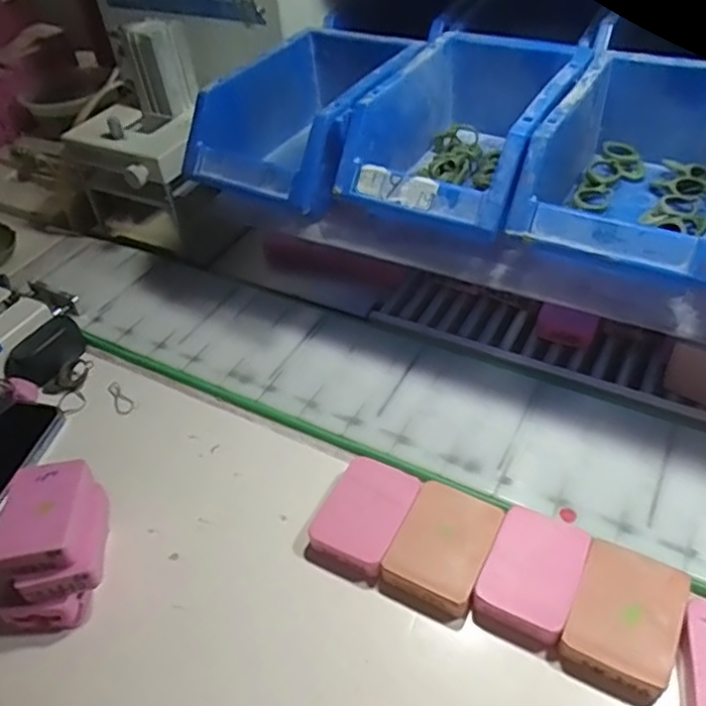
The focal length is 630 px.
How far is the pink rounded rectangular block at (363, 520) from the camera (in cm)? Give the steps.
Edges: (384, 463), (333, 572)
Actual span ≈ 7.6 cm
Span in the image = √((384 - 333)² + (572 - 463)²) = 120 px
Distance = focal length × actual span / span in the image = 630 × 7.6 / 120 = 39.9 cm
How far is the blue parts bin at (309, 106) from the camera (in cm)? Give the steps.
Edges: (185, 176), (422, 43)
Actual span ≈ 21.9 cm
Span in the image = √((422 - 185)² + (176 - 43)²) = 272 px
Distance = focal length × actual span / span in the image = 630 × 21.9 / 272 = 50.7 cm
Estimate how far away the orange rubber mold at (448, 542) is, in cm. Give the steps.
Edges: (464, 493), (415, 608)
Actual span ≈ 7.7 cm
Span in the image = √((464 - 415)² + (608 - 493)²) = 125 px
Distance = focal length × actual span / span in the image = 630 × 7.7 / 125 = 38.8 cm
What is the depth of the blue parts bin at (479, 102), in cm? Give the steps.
Edges: (335, 195), (591, 51)
Actual span ≈ 21.6 cm
Span in the image = √((591 - 335)² + (195 - 51)²) = 294 px
Distance = focal length × actual span / span in the image = 630 × 21.6 / 294 = 46.3 cm
